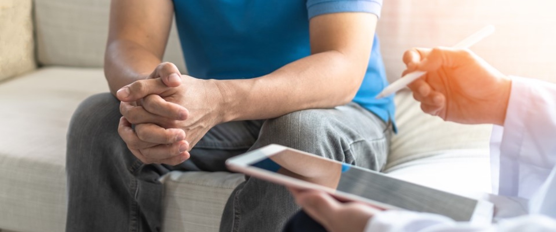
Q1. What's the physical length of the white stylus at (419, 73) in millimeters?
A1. The real-world length of the white stylus at (419, 73) comes to approximately 155mm.

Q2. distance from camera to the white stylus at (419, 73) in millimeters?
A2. The camera sees the white stylus at (419, 73) at a depth of 1107mm.

